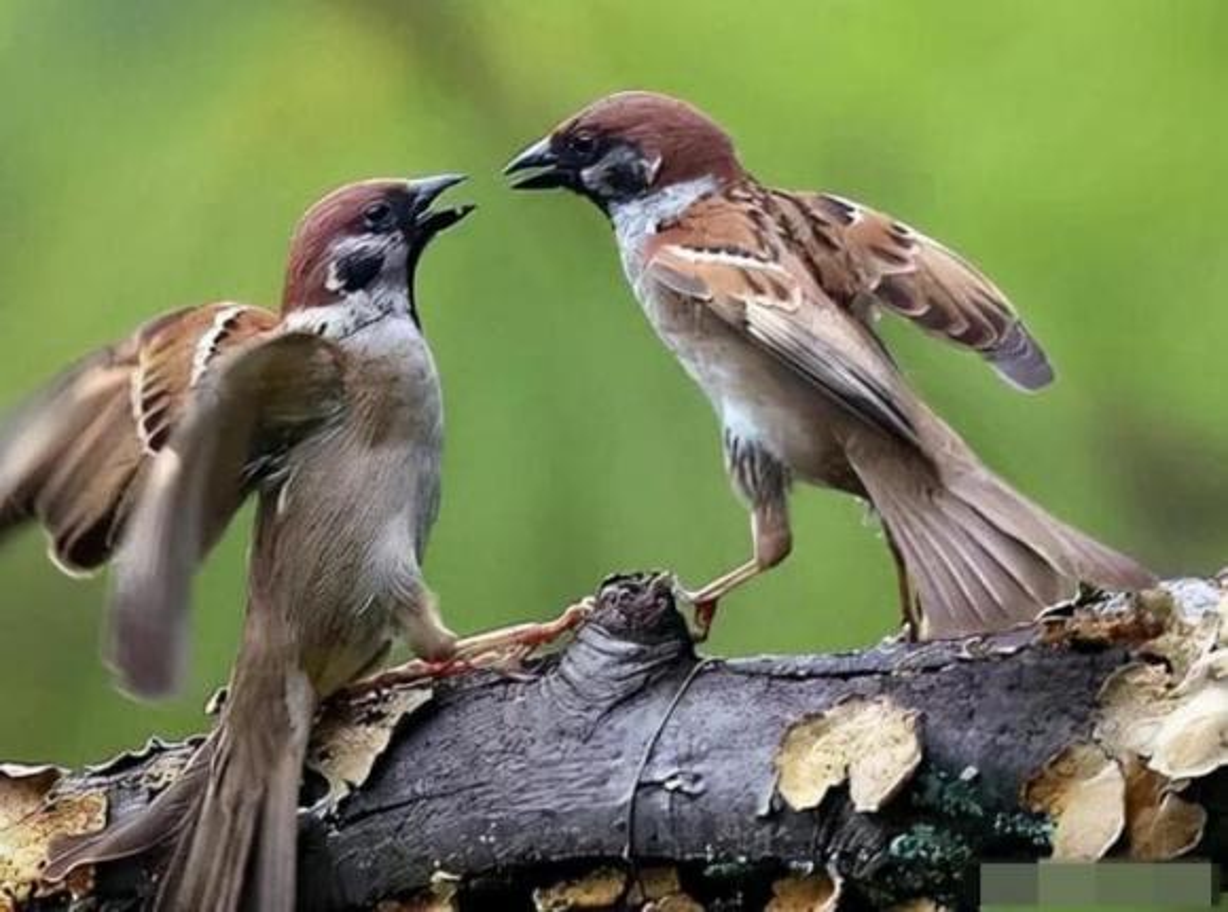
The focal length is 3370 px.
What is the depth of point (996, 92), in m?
0.707
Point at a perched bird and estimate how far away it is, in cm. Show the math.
Pixel: (824, 358)
Edges: (589, 111), (1046, 599)
Apparent span = sqrt((1046 - 589)^2 + (599 - 111)^2) = 669 px
Physical span ≈ 11.8 cm
Depth = focal length * physical span / apparent span = 3370 * 11.8 / 669 = 59.4 cm
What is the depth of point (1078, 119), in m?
0.703
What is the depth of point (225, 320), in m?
0.623
